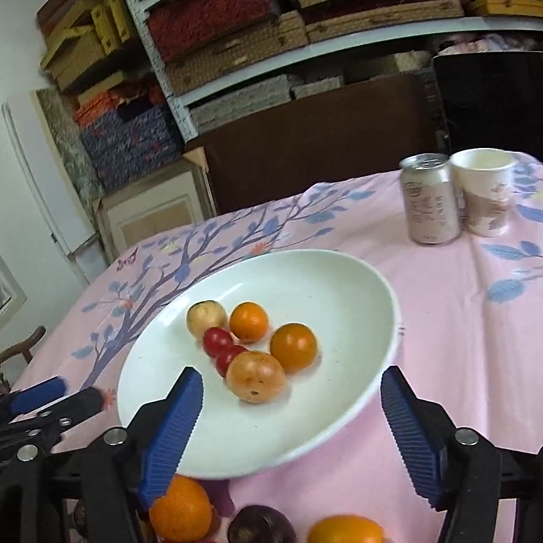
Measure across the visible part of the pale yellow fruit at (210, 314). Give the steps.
Actual size ≈ 4.0 cm
Edges: (188, 328), (223, 307)
Size in pixels = √((223 - 188)² + (328 - 307)²) = 41 px
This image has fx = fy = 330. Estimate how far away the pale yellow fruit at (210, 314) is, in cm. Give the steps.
Distance = focal length × actual size / size in pixels = 330 × 4.0 / 41 = 32.2 cm
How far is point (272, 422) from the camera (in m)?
0.222
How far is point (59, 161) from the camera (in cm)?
115.6
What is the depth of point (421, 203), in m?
0.313
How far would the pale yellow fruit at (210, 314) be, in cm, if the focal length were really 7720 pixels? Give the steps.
Distance = focal length × actual size / size in pixels = 7720 × 4.0 / 41 = 753.2 cm
